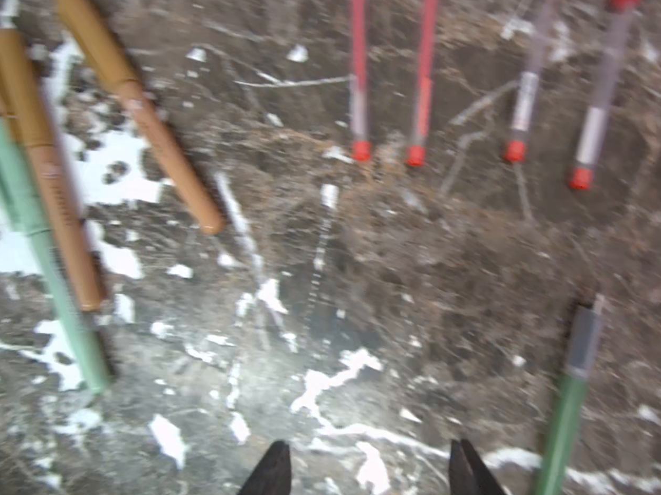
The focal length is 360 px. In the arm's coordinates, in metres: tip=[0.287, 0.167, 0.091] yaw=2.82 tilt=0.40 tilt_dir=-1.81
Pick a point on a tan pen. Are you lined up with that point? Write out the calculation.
Tan pen: at (131, 98)
Where the gripper would land: (373, 324)
Error right in the image ~ -0.118 m
Error up in the image ~ 0.105 m
Image right, in the arm's axes = (cos(yaw), sin(yaw)) = (cos(2.82), sin(2.82)) = (-0.949, 0.316)
Image up, in the arm's axes = (-sin(yaw), cos(yaw)) = (-0.316, -0.949)
Move = error right * image right + error up * image up = -0.118 * (-0.949, 0.316) + 0.105 * (-0.316, -0.949) = (0.079, -0.137) m
New position = tip + move = (0.287, 0.167) + (0.079, -0.137) = (0.366, 0.030) m
Distance to move = sqrt(0.079**2 + (-0.137)**2) = 0.158 m
Lined up (within 0.02 m)? 0.158 >= 0.02, so no
